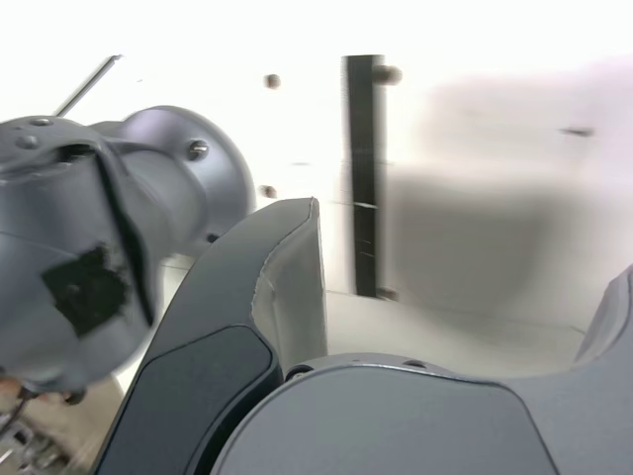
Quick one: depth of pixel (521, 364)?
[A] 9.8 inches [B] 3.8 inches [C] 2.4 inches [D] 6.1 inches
[A] 9.8 inches

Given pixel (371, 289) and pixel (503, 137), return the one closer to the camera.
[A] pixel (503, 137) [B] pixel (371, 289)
[A] pixel (503, 137)

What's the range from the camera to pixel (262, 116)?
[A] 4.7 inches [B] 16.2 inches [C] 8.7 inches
[C] 8.7 inches

